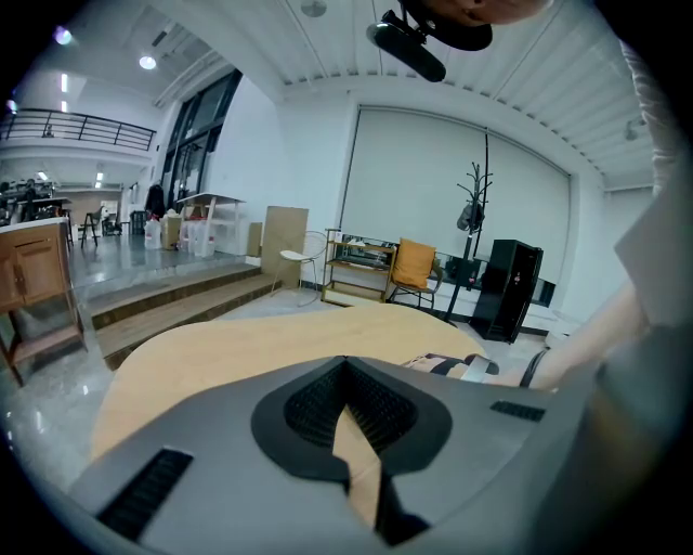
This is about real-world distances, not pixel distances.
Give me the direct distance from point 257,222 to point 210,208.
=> 0.67 meters
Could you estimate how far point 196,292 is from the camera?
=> 1.16 meters
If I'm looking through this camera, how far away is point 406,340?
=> 0.47 meters
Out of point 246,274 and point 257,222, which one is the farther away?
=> Point 257,222
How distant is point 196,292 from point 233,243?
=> 1.12 meters
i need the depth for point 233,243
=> 2.06 meters
